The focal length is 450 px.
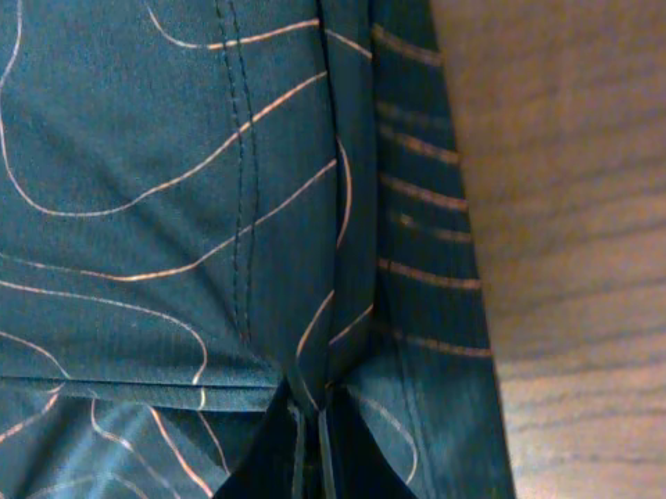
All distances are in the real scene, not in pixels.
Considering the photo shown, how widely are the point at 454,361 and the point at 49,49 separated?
109 mm

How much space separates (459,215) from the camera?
0.287 feet

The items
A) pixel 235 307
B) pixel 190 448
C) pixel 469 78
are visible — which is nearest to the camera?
pixel 469 78

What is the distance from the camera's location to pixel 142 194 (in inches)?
3.91

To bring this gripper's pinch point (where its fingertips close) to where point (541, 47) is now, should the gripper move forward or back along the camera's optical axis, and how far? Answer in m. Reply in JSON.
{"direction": "back", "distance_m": 0.019}

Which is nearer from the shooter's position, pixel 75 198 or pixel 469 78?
pixel 469 78

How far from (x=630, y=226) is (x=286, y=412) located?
6.9cm

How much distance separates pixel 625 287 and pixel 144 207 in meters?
0.10

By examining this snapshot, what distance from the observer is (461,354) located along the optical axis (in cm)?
9.6

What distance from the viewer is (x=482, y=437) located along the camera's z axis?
103 millimetres

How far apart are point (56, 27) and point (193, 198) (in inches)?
1.77

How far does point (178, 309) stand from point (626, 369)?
0.323 ft

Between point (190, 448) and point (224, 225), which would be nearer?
point (224, 225)

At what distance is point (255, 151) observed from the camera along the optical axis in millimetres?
90

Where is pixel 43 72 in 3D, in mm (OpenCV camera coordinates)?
(-63, -39, 94)

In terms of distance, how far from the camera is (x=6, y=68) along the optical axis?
97 millimetres

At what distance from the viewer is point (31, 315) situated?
12.2 cm

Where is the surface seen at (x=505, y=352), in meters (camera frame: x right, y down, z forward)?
(0.036, 0.022, 0.096)

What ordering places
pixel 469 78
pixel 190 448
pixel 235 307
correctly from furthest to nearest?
pixel 190 448, pixel 235 307, pixel 469 78

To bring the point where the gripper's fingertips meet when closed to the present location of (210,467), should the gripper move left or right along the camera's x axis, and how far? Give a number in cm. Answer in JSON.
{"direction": "left", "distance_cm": 2.9}

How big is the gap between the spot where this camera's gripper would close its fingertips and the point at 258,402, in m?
0.02

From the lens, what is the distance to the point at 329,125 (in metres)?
0.08

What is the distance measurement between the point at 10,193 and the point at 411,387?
0.11m

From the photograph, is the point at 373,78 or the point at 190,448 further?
the point at 190,448

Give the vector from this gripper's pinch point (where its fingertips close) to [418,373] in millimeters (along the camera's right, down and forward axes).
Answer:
(24, -8, 3)

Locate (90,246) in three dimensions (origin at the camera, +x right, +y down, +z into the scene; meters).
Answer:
(-0.060, -0.001, 0.108)

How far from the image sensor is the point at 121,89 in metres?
0.09
